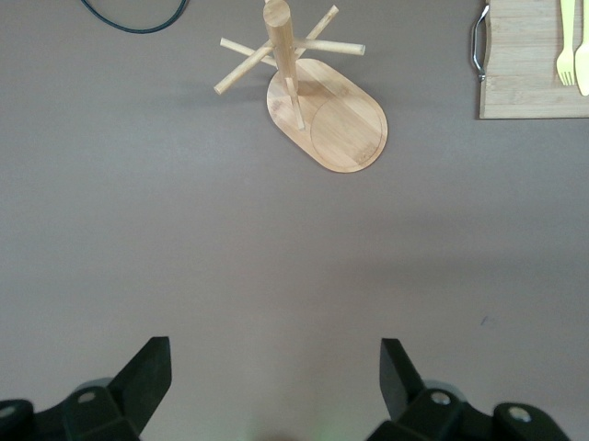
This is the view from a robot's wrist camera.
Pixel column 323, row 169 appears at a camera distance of 61.4 cm.
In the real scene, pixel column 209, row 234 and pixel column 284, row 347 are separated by 25.0 cm, point to point.
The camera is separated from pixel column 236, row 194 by 62.3 cm.
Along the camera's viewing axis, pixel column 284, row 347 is 65.9 cm out.
